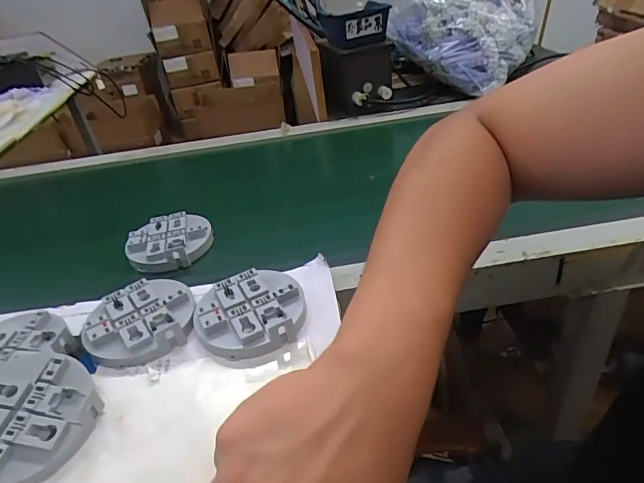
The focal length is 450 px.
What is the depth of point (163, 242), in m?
0.542
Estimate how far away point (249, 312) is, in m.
0.409
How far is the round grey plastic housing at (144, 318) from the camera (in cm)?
42.9
